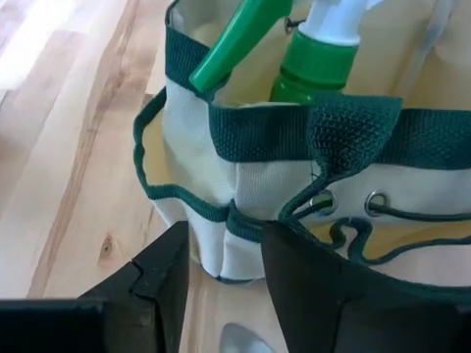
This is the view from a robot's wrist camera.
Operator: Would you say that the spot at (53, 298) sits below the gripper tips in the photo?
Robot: yes
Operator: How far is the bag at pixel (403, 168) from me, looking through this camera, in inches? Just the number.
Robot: 4.5
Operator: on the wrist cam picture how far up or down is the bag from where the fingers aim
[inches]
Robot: 0.8 up
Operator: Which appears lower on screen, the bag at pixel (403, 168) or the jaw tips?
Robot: the jaw tips
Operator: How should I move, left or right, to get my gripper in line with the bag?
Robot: right
